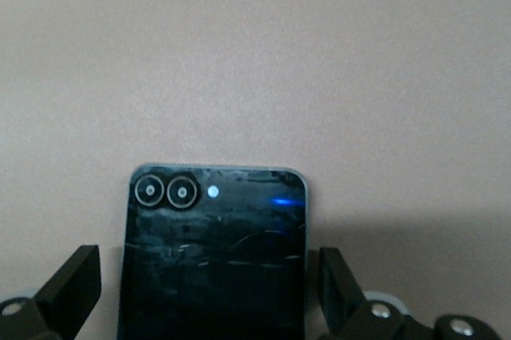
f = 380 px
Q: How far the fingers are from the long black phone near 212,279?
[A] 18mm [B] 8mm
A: A
